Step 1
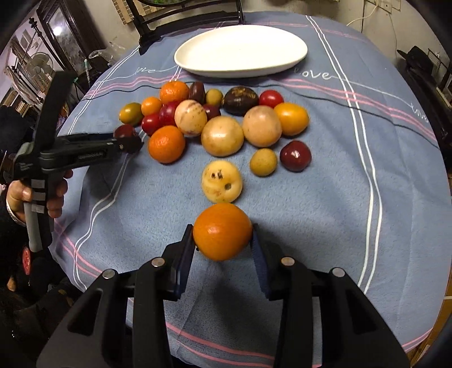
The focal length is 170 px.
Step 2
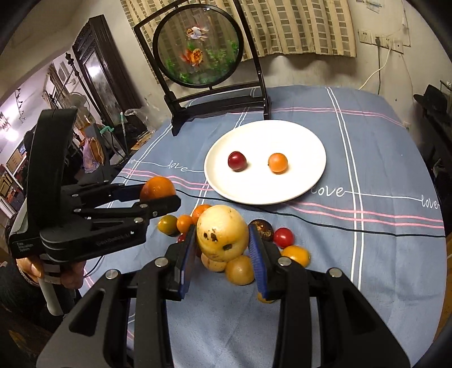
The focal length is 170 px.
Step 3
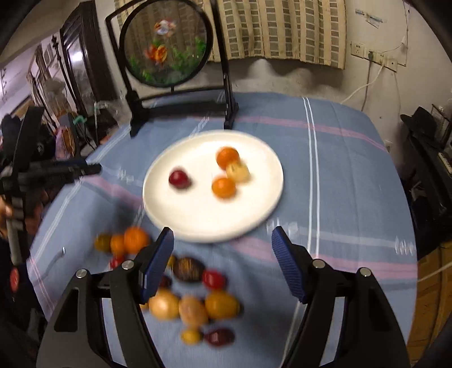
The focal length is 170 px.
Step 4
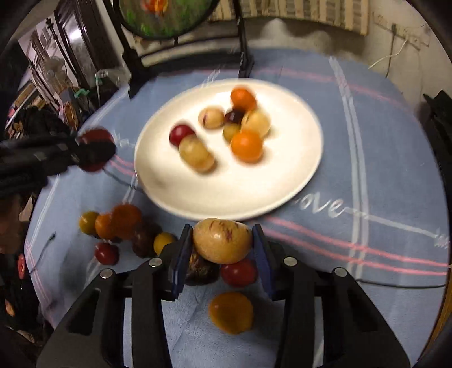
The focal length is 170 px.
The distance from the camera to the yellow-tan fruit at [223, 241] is 100 mm.
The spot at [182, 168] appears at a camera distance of 228 mm.
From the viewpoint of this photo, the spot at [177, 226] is 192 mm away.
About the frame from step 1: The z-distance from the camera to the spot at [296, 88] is 209 mm.
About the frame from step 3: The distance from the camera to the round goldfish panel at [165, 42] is 331 mm.
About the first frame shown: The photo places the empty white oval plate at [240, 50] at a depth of 273 mm.
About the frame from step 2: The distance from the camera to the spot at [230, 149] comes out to 416 mm.
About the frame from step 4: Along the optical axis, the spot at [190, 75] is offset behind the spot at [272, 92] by 145 mm.
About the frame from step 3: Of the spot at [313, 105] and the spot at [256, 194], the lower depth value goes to the spot at [256, 194].
